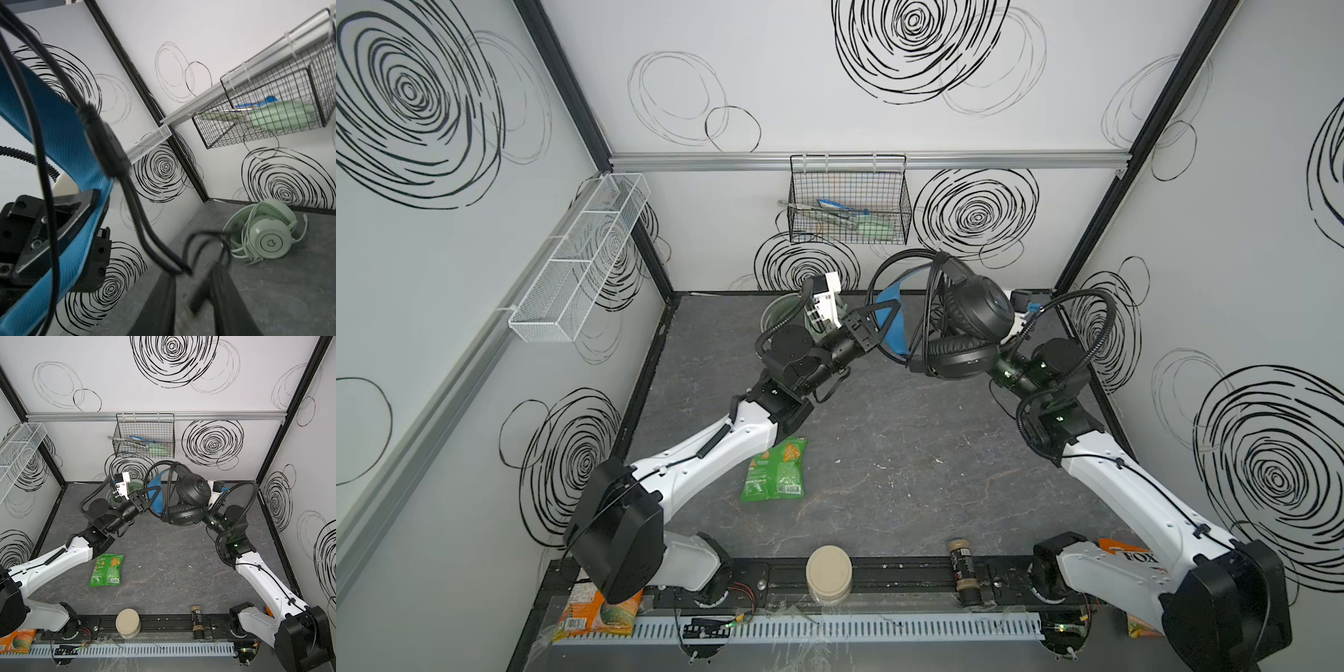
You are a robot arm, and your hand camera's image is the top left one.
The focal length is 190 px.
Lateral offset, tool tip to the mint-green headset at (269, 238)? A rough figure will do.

The side-to-side move that centers the gripper on the mint-green headset at (269, 238) is 0.19 meters right.

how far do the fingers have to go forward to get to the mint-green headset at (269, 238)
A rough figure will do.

In the gripper's forward direction, the gap from the tips to the mint-green headset at (269, 238) measures 0.27 meters.

